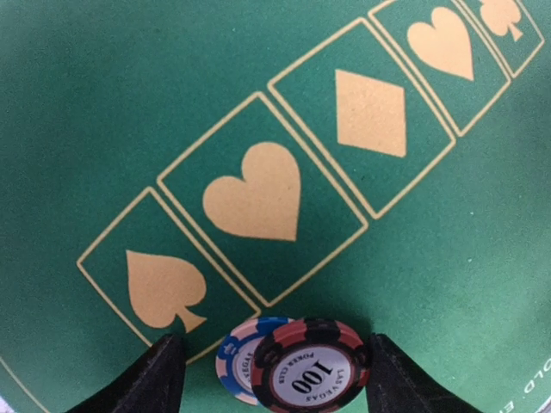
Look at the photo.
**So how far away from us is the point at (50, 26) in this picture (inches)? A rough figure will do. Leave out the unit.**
3

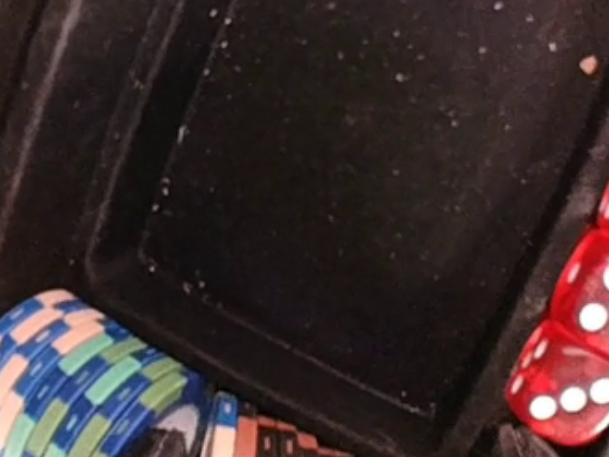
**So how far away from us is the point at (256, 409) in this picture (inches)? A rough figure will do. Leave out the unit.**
4

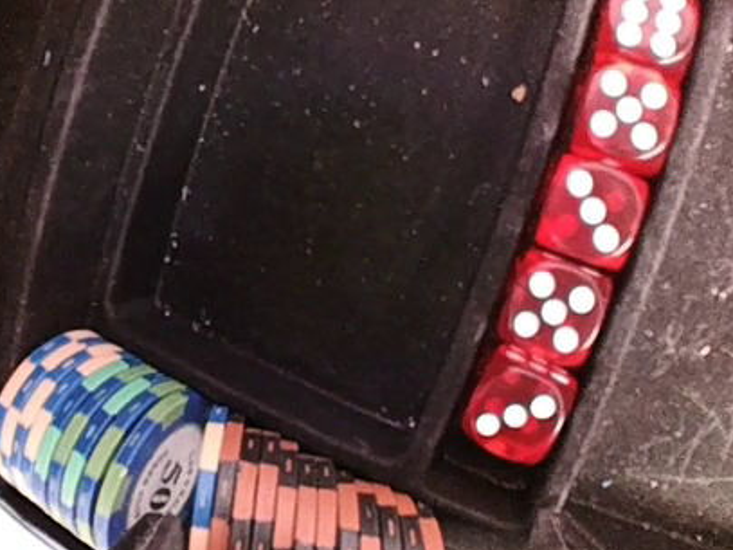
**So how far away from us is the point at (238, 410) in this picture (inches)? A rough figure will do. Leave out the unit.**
5

